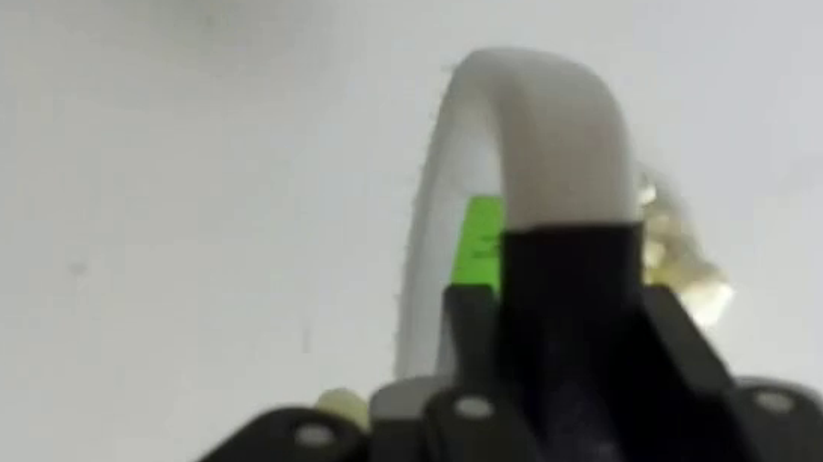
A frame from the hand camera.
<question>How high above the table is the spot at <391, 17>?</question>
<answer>About 0.0 centimeters</answer>
